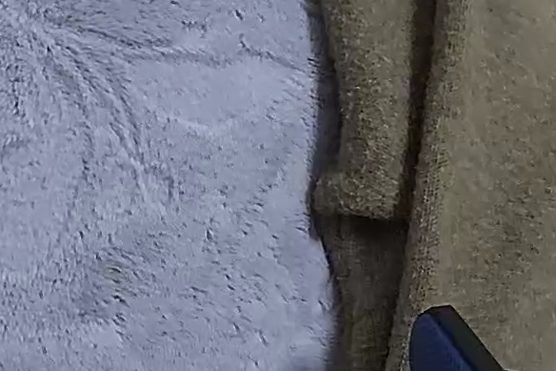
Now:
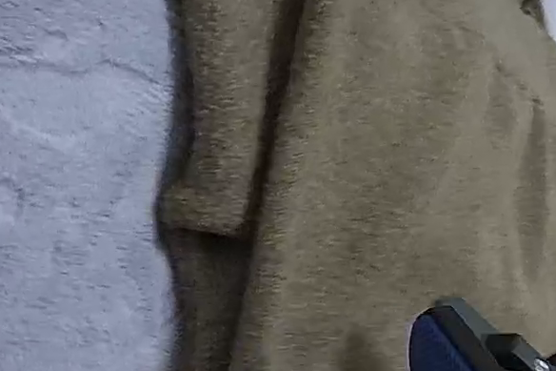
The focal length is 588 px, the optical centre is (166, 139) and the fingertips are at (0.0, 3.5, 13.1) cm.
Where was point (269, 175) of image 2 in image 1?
[420, 156]
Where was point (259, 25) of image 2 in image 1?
[395, 6]
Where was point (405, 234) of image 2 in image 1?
out of view
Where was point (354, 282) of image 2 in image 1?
[514, 266]
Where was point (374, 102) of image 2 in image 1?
[520, 80]
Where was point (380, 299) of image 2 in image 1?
[542, 285]
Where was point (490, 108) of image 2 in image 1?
out of view
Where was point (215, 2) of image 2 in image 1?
out of view
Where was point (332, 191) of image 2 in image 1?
[485, 172]
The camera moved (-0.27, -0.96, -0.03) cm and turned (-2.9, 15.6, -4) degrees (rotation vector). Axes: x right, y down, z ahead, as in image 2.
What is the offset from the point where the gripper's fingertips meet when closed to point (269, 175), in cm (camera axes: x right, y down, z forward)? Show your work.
Same point in image 1: (420, 156)
Lens distortion: large, but it mostly cancels out here
Without the rotation = (420, 156) rotated by (2.9, -15.6, 4) degrees = (246, 137)
Shift in y = 137 − 175 = -38 px
Pixels from centre = 137 − 139 = -2 px
Depth = (focal length × move down − pixels from centre × move ahead) ÷ shift = (588 × (-0.96) − (-2) × (-0.03)) ÷ (-38) = (-564.48 − 0.06) ÷ (-38) = -564.54 ÷ (-38) = 14.9 cm
Right of the camera = (x − centre x) × depth ÷ focal length = (269 − 166) × 14.9 ÷ 588 = 2.6 cm
Down from the camera = (y − centre y) × depth ÷ focal length = (175 − 139) × 14.9 ÷ 588 = 0.9 cm
Offset = (right, down, depth) − fingertips = (2.6, 0.9, 14.9) − (0.0, 3.5, 13.1) = (2.6, -2.6, 1.8) cm
If I closed now, would that point be between the fingertips? no
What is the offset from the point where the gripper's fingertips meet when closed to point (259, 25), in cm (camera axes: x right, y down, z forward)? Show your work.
Same point in image 1: (395, 6)
Lens distortion: too large to triangulate
Estimated depth ≈ 16.1 cm
Right of the camera = (x − centre x) × depth ÷ focal length = (259 − 166) × 16.1 ÷ 588 = 2.5 cm
Down from the camera = (y − centre y) × depth ÷ focal length = (25 − 139) × 16.1 ÷ 588 = -3.1 cm
Offset = (right, down, depth) − fingertips = (2.5, -3.1, 16.1) − (0.0, 3.5, 13.1) = (2.5, -6.6, 3.0) cm
If I closed now, would that point be between the fingertips? no
